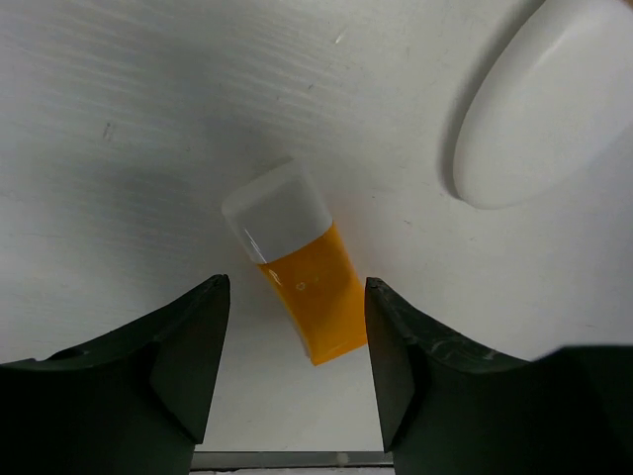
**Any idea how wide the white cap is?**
Just about 1.4 in.

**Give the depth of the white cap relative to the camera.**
About 6.0 in from the camera.

